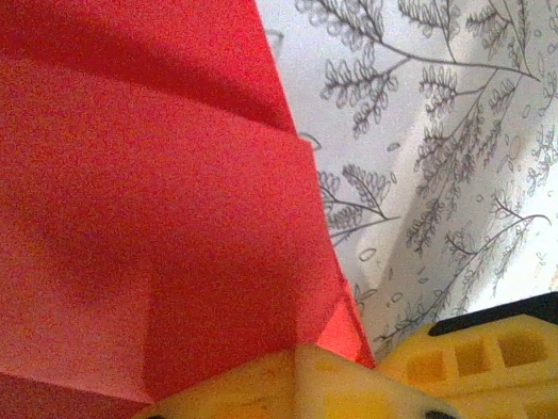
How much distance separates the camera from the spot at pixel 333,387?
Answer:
0.071 m
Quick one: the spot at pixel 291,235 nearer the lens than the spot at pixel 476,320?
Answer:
yep
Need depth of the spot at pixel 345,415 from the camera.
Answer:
0.071 m
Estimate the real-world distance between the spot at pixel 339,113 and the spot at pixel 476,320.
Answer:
0.070 m
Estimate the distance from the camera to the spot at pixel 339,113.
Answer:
0.086 m
